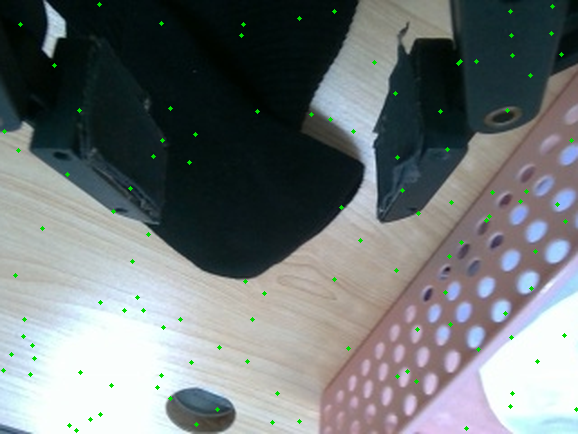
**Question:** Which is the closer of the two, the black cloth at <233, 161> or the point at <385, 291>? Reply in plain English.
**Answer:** The black cloth at <233, 161>.

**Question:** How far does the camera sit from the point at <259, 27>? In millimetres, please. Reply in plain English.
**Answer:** Estimated at 162 mm.

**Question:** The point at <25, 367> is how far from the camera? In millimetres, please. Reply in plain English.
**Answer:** The camera is 267 mm from the point at <25, 367>.

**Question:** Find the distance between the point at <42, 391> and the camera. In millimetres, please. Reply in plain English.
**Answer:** The point at <42, 391> sits about 276 mm away.

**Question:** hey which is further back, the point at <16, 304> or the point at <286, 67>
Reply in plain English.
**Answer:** The point at <16, 304> sits farther back.

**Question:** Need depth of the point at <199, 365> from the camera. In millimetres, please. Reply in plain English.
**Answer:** Its depth is about 260 mm.

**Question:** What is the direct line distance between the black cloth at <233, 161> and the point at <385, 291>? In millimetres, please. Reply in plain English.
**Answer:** Roughly 116 mm.

